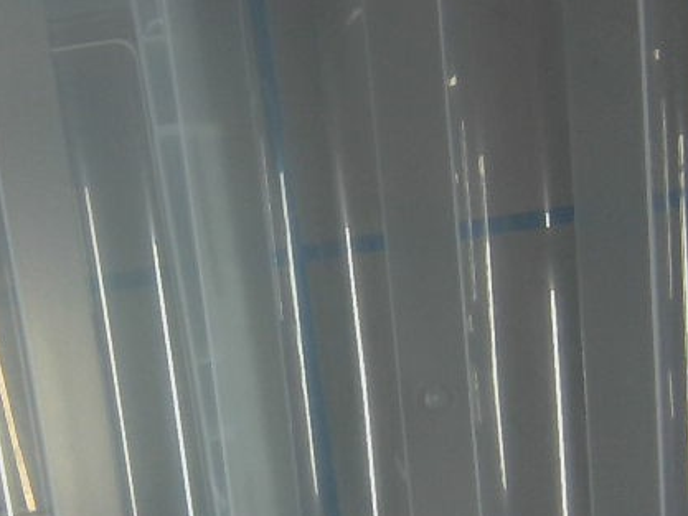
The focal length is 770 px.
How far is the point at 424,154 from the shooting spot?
16.88 inches

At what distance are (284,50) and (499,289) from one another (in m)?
0.180

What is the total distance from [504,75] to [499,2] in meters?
0.038

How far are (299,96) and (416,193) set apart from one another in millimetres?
84

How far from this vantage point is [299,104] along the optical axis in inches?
16.69

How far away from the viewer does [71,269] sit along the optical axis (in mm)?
425

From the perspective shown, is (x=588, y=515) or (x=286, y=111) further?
(x=588, y=515)

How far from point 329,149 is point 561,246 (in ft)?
0.469

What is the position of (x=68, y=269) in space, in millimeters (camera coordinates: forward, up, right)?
(425, -6, -154)

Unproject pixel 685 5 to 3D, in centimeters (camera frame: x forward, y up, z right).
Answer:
(42.7, 13.7, 18.5)

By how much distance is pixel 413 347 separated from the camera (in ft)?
1.456

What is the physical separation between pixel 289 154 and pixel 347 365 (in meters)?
0.125

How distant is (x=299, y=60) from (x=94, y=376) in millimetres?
212

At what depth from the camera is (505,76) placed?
0.427 metres

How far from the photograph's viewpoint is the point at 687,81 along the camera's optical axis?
0.433 metres

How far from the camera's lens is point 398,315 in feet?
1.446

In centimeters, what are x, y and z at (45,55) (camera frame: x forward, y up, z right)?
(41.0, 10.9, -16.1)

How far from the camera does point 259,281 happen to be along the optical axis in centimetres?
43.3

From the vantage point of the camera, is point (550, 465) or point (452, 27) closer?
point (452, 27)

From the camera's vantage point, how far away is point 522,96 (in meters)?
0.428
